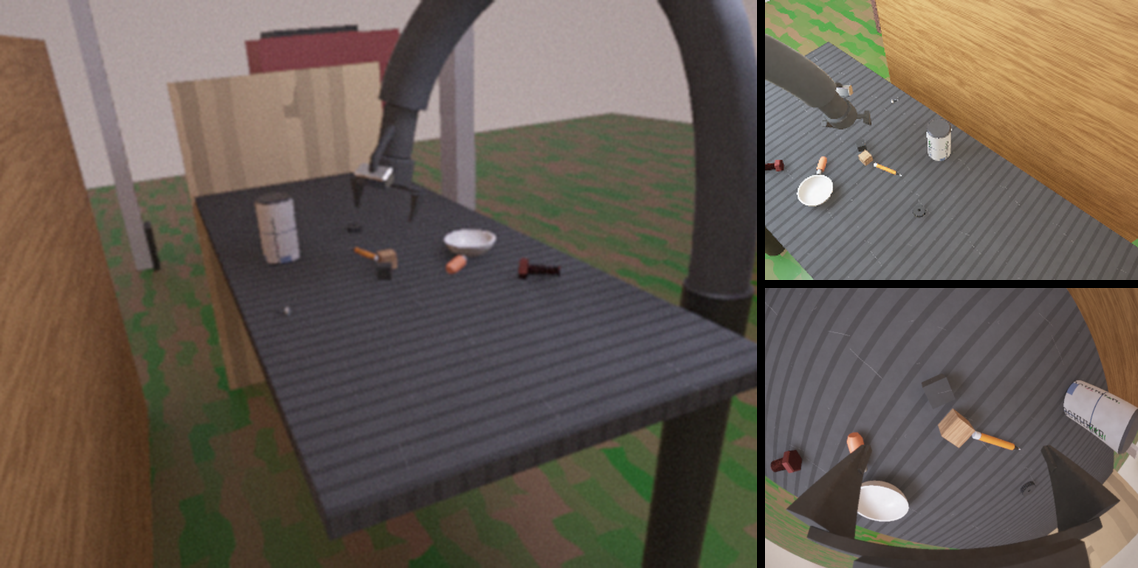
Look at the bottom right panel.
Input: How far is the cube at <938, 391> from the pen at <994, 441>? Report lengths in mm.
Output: ~107 millimeters
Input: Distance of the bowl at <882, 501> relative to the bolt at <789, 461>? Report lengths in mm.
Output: About 161 millimeters apart.
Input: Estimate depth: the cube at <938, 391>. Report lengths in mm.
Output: Around 154 millimeters.
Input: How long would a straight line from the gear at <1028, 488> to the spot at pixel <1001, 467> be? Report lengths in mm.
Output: ~96 millimeters
